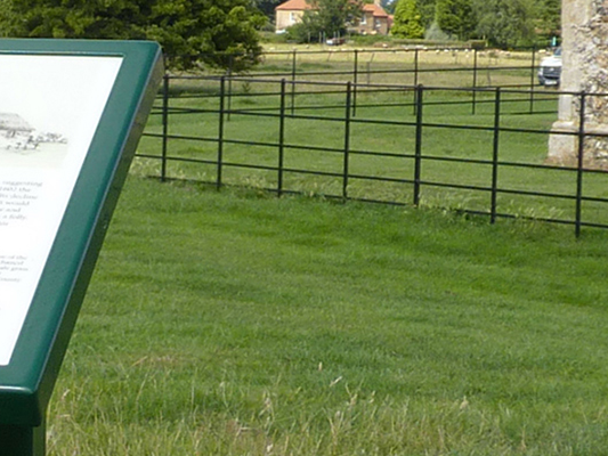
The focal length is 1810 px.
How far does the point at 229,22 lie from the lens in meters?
43.4

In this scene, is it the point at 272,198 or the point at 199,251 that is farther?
the point at 272,198

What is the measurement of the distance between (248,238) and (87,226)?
11317 millimetres

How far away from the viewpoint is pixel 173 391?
5.46m

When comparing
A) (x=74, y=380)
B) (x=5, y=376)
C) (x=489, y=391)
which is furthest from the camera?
(x=489, y=391)

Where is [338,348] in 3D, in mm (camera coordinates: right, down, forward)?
(147, 531, 8067)

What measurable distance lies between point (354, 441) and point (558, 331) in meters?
5.40

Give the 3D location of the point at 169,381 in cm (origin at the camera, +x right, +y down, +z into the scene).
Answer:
(-44, 50, 590)

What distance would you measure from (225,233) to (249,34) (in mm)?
30128

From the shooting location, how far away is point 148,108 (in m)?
3.34

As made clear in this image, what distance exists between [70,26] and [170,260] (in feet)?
102

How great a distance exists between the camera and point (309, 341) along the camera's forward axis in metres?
8.26

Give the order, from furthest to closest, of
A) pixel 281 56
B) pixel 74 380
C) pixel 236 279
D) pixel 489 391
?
pixel 281 56 > pixel 236 279 > pixel 489 391 > pixel 74 380

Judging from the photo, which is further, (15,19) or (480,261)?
(15,19)

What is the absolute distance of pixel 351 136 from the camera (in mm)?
24772

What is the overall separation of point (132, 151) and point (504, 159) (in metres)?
18.7

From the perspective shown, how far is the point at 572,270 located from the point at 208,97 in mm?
21848

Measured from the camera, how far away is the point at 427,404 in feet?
19.4

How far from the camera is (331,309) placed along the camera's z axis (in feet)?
33.6

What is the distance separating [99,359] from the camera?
6.96 meters

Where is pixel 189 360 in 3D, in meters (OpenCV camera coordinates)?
(-0.45, 0.52, 7.15)

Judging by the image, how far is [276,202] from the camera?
52.1ft
